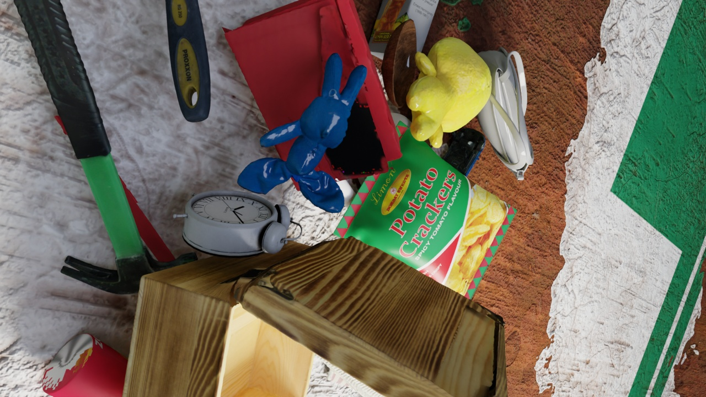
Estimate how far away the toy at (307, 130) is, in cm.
52.3
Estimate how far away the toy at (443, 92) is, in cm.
70.1
